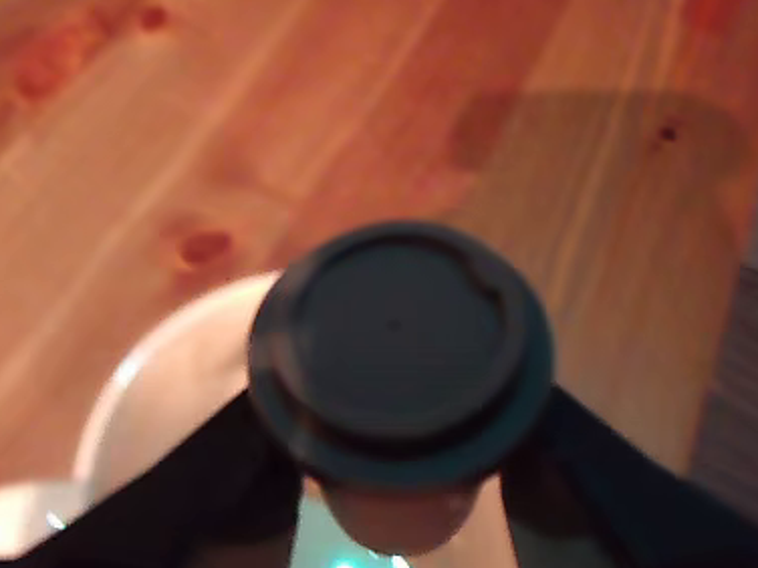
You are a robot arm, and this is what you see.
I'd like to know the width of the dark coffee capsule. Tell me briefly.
Probably around 3.3 cm.
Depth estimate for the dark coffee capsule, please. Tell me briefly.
That's 10.2 cm.
